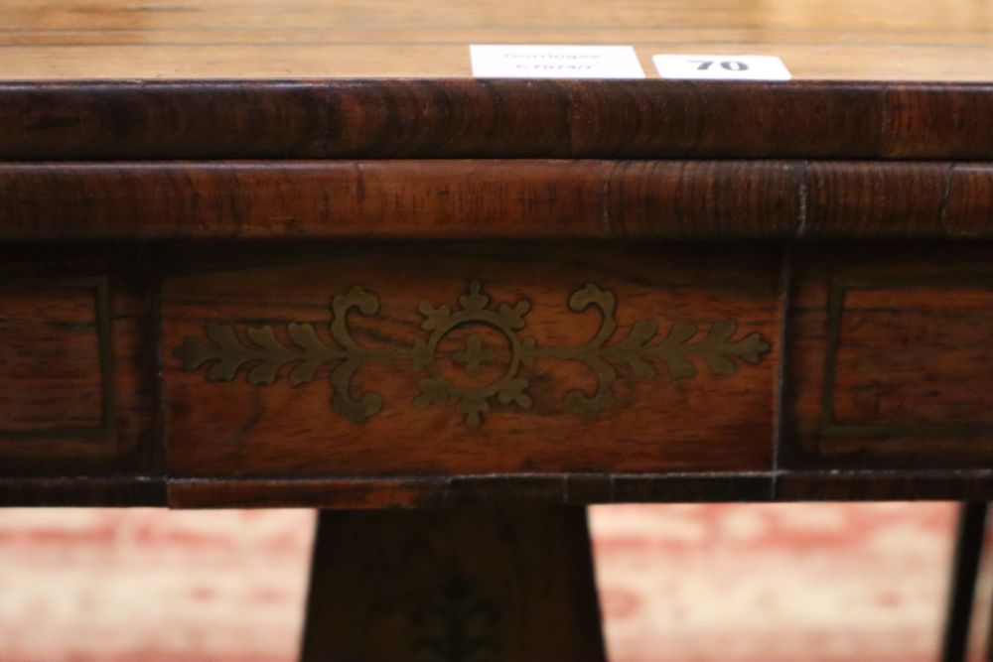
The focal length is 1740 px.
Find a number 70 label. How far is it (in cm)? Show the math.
Position in the image: (722, 67)
Edge pixels: (655, 65), (788, 69)
Span in pixels = √((788 - 655)² + (69 - 65)²) = 133 px
Real span ≈ 4.6 cm
Distance = focal length × real span / span in pixels = 1740 × 4.6 / 133 = 60.2 cm
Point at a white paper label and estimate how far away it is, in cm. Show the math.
Position in the image: (554, 62)
Edge pixels: (473, 60), (639, 64)
Span in pixels = √((639 - 473)² + (64 - 60)²) = 166 px
Real span ≈ 5.9 cm
Distance = focal length × real span / span in pixels = 1740 × 5.9 / 166 = 61.8 cm
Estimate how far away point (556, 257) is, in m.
0.596
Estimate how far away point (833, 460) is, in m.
0.616
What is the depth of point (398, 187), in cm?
57.2
